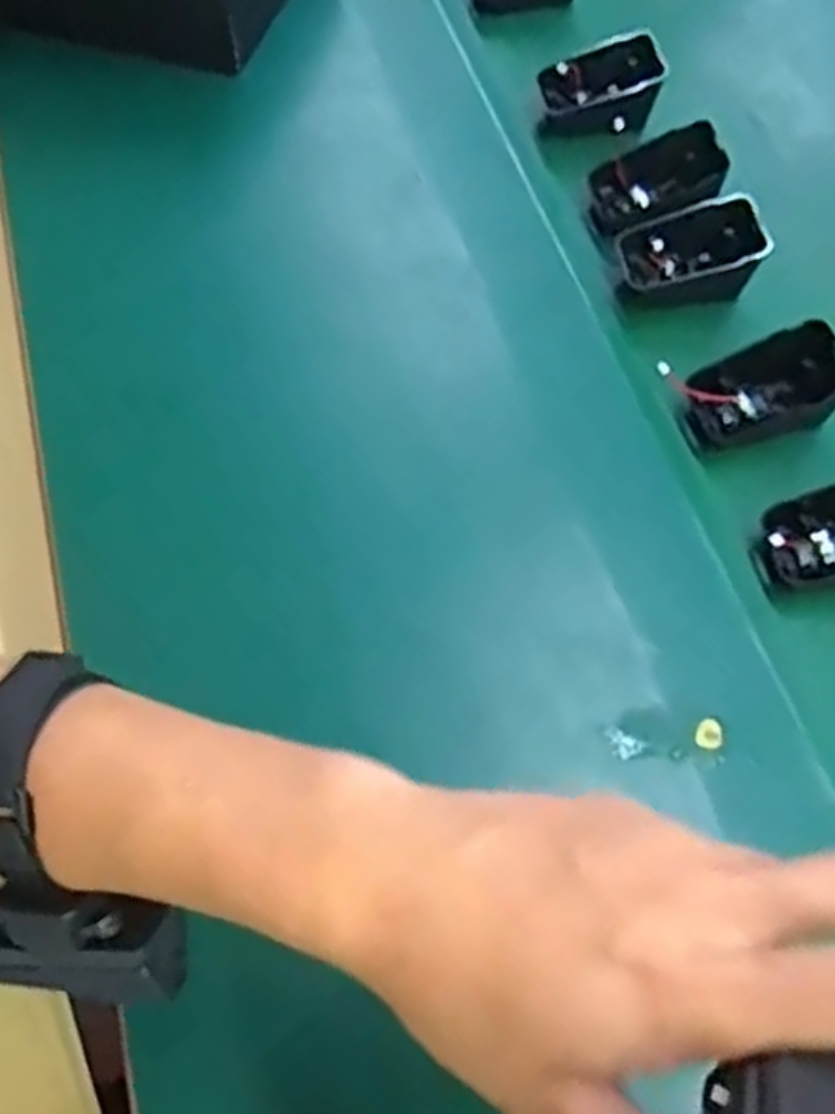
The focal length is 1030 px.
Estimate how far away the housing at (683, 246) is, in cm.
54.5
